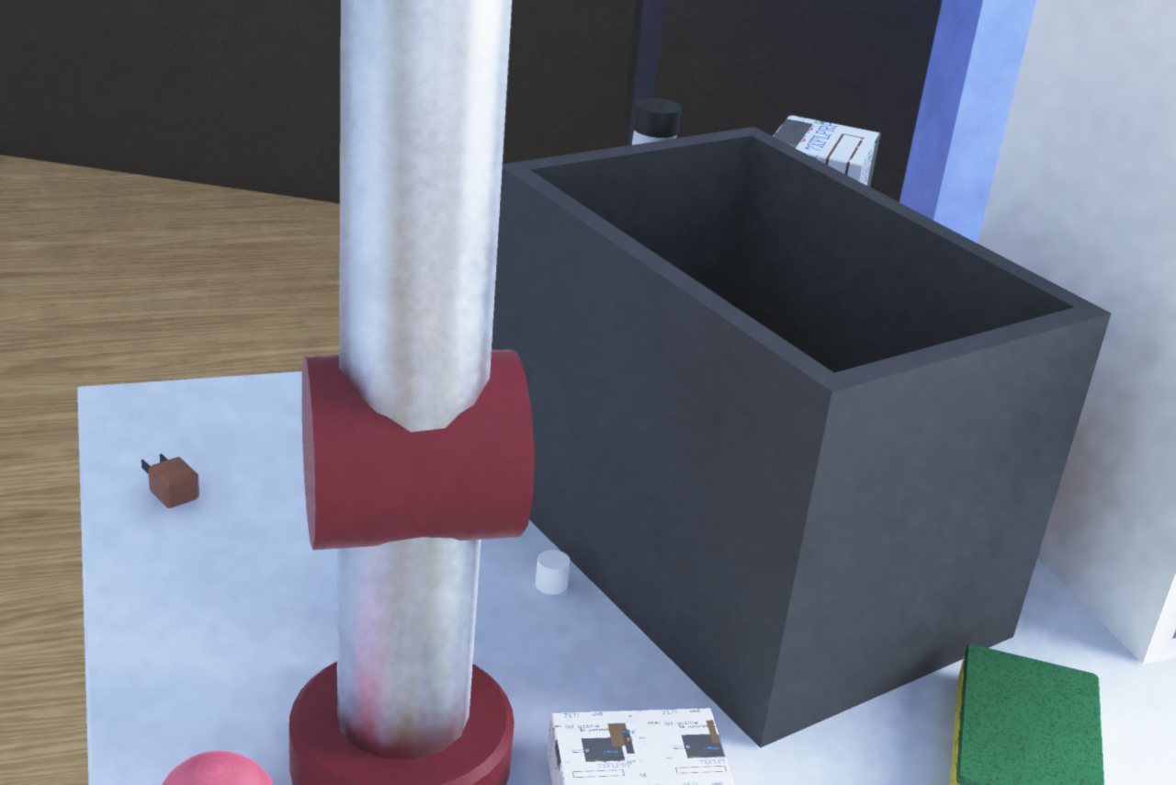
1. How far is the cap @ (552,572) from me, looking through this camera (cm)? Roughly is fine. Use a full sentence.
Measured from the camera, the cap @ (552,572) is 87 centimeters away.
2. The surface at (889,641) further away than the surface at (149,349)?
no
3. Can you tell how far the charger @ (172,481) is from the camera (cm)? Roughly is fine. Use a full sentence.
The charger @ (172,481) is at a depth of 91 centimeters.
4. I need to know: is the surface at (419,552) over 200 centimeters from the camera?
no
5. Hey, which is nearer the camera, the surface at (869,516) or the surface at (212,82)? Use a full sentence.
Comparing the surface at (869,516) and the surface at (212,82), the smaller distance from the camera belongs to the surface at (869,516).
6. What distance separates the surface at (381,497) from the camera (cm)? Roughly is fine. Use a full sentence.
The surface at (381,497) is at a depth of 61 centimeters.
